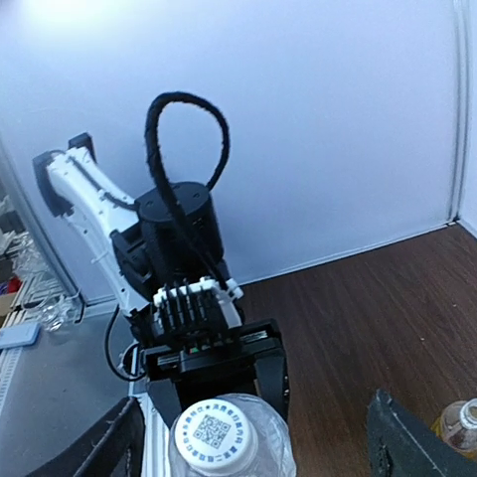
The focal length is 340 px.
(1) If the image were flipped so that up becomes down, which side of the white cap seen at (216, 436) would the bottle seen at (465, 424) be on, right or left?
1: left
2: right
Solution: 2: right
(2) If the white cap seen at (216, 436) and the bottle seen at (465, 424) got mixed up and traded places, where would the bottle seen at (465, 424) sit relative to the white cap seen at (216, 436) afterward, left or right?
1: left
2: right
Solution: 1: left
